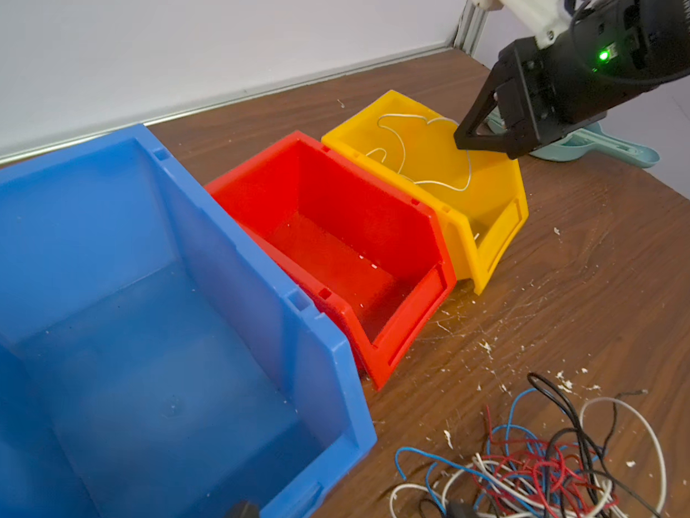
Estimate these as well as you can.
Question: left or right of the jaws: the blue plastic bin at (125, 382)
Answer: left

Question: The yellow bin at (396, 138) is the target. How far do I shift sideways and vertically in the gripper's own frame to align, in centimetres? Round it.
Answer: 5 cm to the right / 5 cm up

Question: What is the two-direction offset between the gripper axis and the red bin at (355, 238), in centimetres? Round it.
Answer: 1 cm to the right / 3 cm down

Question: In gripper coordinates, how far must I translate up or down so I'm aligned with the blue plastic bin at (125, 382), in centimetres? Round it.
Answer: 8 cm down

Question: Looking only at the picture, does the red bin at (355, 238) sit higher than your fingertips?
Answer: yes

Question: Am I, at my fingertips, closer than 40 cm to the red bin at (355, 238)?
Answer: yes

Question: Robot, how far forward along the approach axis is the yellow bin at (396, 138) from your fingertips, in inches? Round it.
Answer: 15 in

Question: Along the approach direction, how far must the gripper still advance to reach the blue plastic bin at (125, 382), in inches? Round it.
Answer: 6 in

